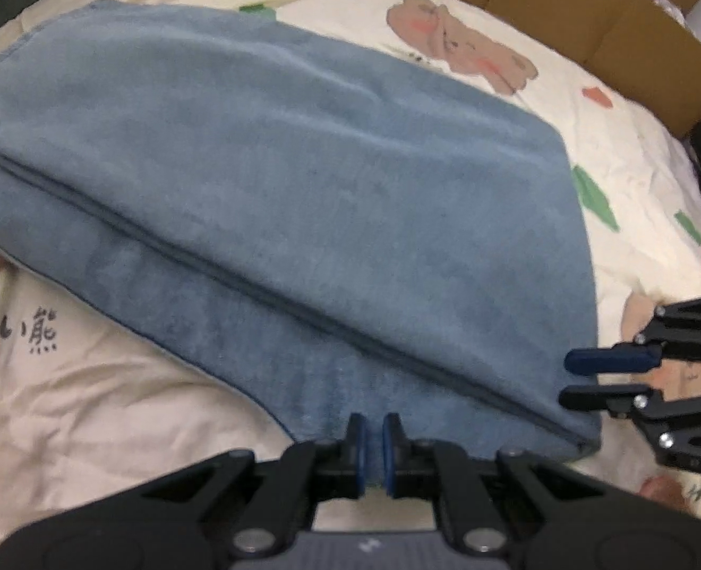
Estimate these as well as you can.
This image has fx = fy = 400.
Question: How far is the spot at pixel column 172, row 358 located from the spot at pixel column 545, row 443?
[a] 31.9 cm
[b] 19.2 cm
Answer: b

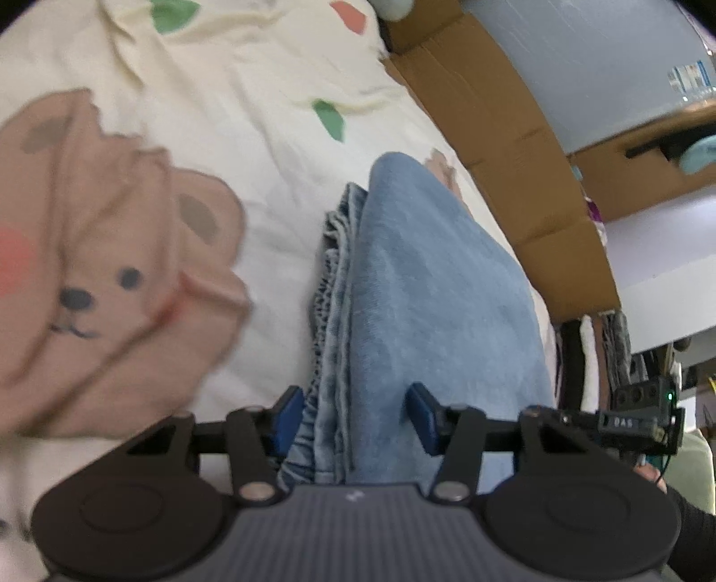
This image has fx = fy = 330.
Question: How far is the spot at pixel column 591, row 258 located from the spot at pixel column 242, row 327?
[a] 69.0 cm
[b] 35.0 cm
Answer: a

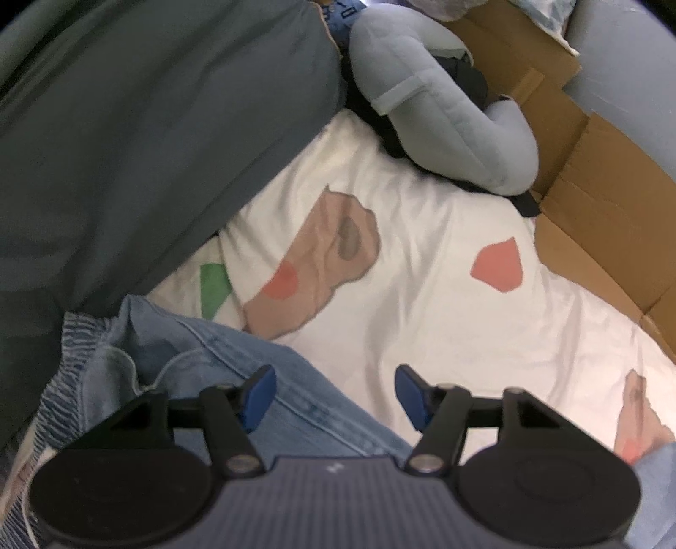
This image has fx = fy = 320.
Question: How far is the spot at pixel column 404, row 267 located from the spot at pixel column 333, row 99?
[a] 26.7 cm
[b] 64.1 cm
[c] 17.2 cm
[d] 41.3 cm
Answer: c

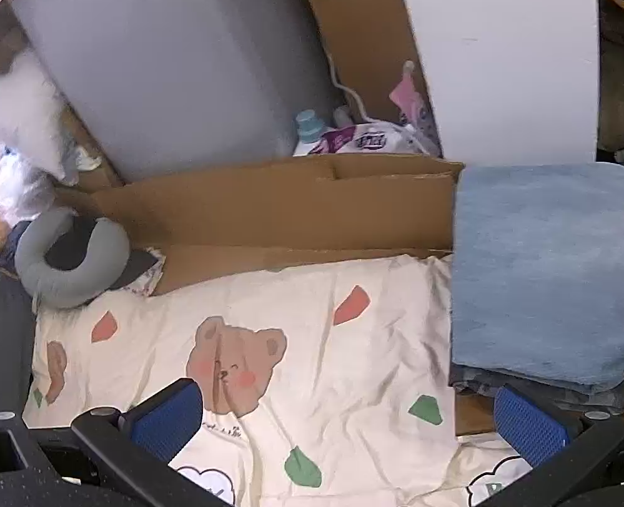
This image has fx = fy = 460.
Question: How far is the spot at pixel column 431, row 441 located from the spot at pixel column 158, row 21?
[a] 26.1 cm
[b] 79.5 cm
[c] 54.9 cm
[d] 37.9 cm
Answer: b

